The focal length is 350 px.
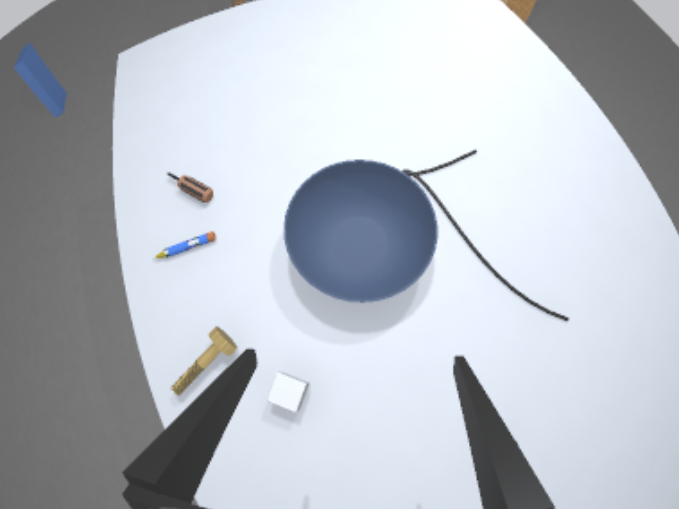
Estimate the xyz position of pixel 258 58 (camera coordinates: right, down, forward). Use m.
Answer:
(-0.166, -0.377, 0.600)

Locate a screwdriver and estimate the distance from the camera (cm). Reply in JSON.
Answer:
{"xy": [194, 187], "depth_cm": 48.4}

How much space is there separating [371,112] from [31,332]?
6.212 feet

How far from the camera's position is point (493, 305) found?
1.452 feet

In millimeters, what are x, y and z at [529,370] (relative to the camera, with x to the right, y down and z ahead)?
(255, 160, 412)

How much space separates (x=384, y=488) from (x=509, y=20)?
984 mm

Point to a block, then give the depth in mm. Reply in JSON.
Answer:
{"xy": [287, 391], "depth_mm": 381}

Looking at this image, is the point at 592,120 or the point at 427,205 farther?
the point at 592,120

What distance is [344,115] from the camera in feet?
1.792

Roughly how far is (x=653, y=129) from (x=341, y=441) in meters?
2.723

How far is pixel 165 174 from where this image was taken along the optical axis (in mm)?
519

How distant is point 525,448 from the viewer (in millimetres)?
376

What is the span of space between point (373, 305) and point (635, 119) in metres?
2.490

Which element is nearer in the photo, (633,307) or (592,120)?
(633,307)

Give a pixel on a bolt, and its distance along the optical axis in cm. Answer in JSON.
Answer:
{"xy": [206, 359], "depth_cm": 40.4}

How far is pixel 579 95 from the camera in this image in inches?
22.70

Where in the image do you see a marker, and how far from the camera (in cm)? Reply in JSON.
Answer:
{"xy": [187, 244], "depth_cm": 46.5}

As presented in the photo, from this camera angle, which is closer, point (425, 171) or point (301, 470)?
point (301, 470)

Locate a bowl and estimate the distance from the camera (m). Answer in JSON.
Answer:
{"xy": [360, 230], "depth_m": 0.477}

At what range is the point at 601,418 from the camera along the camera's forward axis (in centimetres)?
37.9

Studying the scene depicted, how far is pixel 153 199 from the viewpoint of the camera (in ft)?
1.657

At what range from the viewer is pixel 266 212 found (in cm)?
49.3
